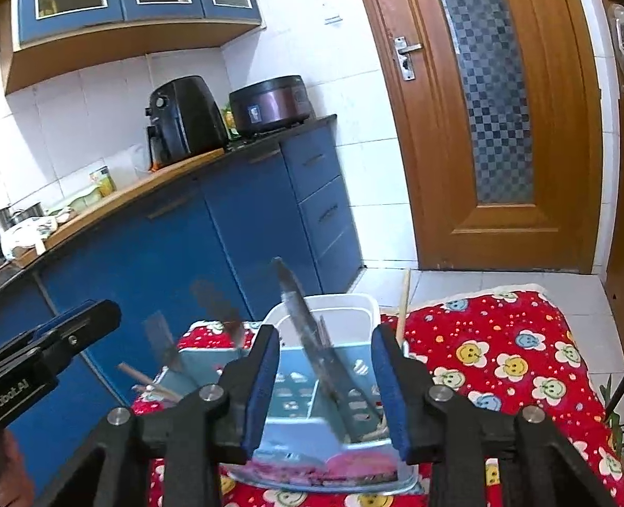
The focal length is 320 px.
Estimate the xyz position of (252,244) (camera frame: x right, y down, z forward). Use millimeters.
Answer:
(-179, -27, 957)

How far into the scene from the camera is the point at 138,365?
24.55 inches

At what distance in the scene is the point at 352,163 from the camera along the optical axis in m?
1.399

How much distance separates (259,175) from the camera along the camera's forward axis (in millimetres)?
969

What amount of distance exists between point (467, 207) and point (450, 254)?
247mm

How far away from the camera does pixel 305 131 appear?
45.98 inches

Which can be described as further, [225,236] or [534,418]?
[225,236]

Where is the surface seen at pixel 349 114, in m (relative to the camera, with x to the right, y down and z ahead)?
(0.160, -0.601, 1.283)

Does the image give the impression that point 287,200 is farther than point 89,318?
Yes

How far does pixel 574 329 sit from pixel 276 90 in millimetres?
1426

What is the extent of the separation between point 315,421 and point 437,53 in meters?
1.248

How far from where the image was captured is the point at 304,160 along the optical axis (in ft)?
3.874

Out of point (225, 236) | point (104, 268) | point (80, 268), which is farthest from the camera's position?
point (225, 236)

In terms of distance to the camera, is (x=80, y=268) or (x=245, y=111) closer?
(x=80, y=268)

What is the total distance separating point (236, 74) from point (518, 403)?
1693 mm

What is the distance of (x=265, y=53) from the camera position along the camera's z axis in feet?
4.234

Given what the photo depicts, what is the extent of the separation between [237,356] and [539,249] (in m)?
1.365

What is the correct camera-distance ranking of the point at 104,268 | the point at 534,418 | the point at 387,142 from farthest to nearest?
the point at 387,142 > the point at 104,268 > the point at 534,418

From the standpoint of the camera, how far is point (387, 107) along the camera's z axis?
1190mm

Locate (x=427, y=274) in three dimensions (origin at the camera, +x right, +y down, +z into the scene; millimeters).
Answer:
(551, 100, 1451)

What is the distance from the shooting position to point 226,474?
262 millimetres

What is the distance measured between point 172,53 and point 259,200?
2.940 feet

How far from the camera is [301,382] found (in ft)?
0.799
